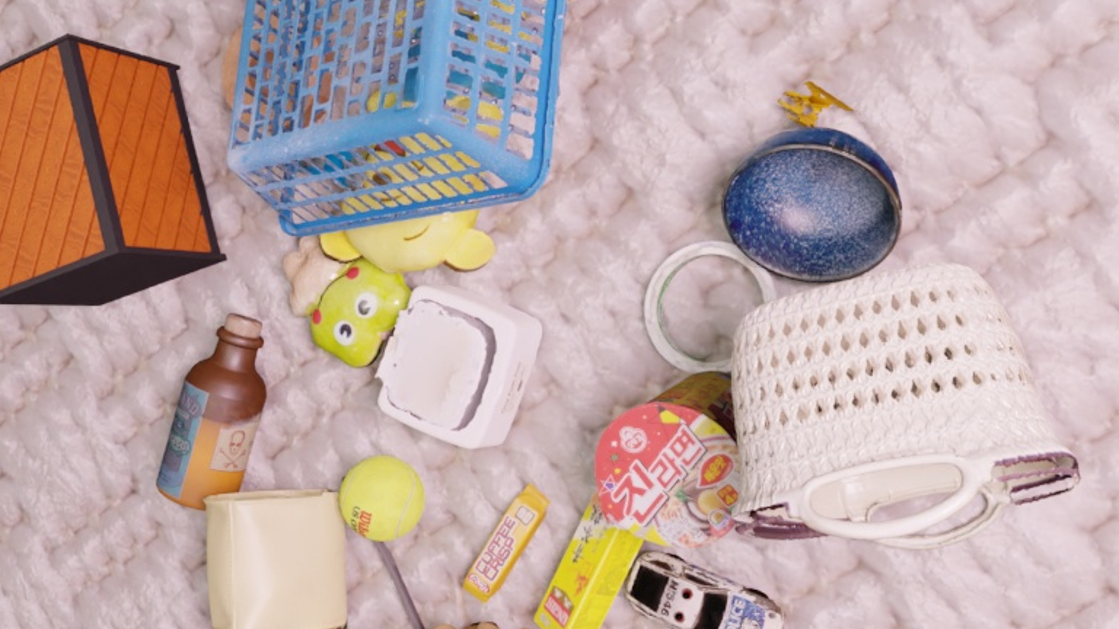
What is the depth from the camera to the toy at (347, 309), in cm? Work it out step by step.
Edges: (284, 262), (397, 319)
Physical span across the view ≈ 9.9 cm
Span in pixels = √((397 - 284)² + (319 - 262)²) = 127 px
Focal length ≈ 1340 px
Depth = focal length · physical span / span in pixels = 1340 · 9.9 / 127 = 104.5 cm
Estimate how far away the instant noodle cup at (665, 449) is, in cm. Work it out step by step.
Edges: (690, 375), (690, 547)
Physical span across the view ≈ 11.4 cm
Span in pixels = 547 - 375 = 172 px
Depth = focal length · physical span / span in pixels = 1340 · 11.4 / 172 = 88.8 cm
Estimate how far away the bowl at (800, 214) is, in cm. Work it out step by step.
Edges: (721, 205), (901, 205)
Physical span across the view ≈ 11.8 cm
Span in pixels = 901 - 721 = 180 px
Depth = focal length · physical span / span in pixels = 1340 · 11.8 / 180 = 87.8 cm
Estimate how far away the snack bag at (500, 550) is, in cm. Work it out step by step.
Edges: (540, 491), (473, 596)
Physical span across the view ≈ 9.4 cm
Span in pixels = √((540 - 473)² + (596 - 491)²) = 125 px
Depth = focal length · physical span / span in pixels = 1340 · 9.4 / 125 = 100.8 cm
